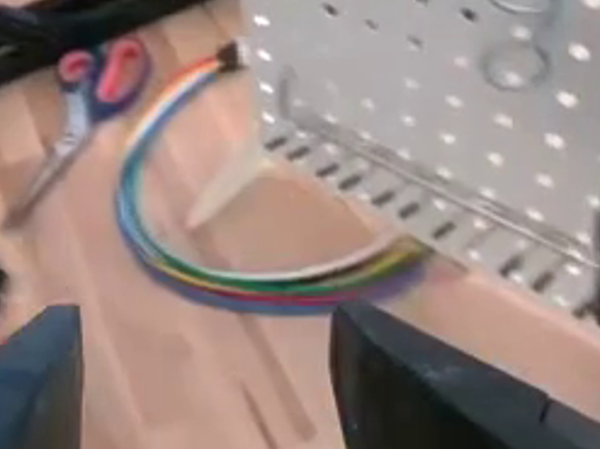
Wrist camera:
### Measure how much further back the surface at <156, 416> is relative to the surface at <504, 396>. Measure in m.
0.366m

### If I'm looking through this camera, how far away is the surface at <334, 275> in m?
0.494m

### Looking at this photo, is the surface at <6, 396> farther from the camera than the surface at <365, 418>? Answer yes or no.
no

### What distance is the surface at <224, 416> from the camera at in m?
0.444m

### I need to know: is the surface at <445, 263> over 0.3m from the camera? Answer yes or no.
yes

